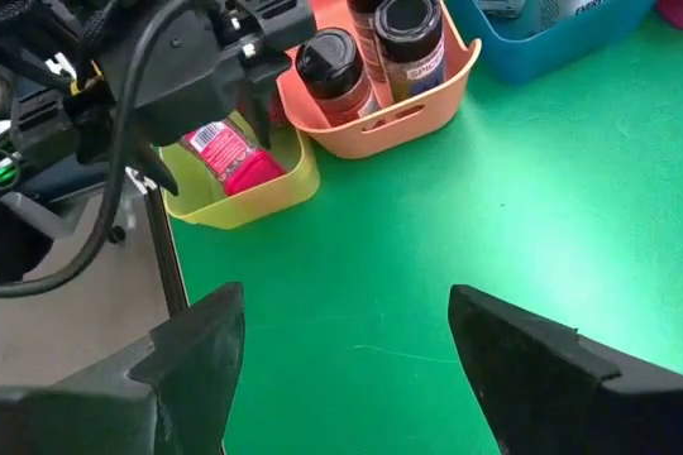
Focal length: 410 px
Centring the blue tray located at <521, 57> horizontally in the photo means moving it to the left.
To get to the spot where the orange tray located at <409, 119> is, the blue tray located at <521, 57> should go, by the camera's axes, 82mm to the left, 44mm down and 8mm forward.
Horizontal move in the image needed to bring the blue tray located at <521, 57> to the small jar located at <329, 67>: left.
